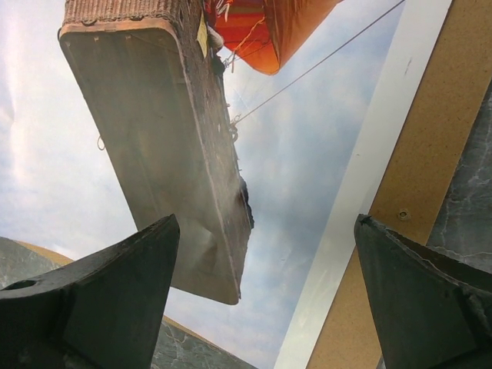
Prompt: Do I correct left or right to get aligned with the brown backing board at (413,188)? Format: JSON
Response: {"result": "right"}

